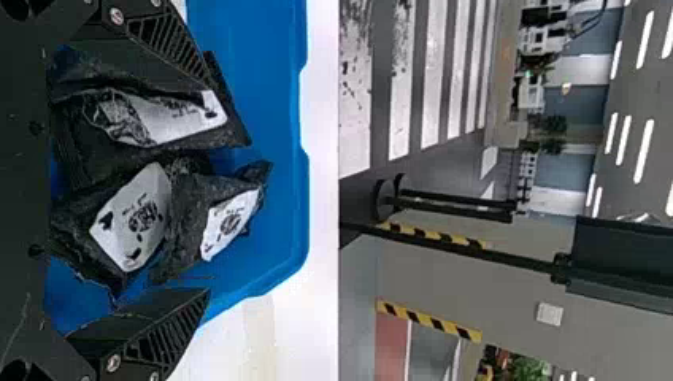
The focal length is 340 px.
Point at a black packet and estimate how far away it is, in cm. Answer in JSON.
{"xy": [202, 192], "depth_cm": 23.9}
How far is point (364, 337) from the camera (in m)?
2.691
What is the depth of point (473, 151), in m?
5.463
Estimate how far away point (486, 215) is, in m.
2.211
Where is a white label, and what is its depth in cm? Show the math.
Position in the image: (127, 230)
Opposite edges: (107, 253), (170, 184)
Size in pixels = √((170 - 107)² + (253 - 184)²) = 93 px
Actual size ≈ 6.3 cm
Distance = focal length · actual size / size in pixels = 340 · 6.3 / 93 = 23.0 cm
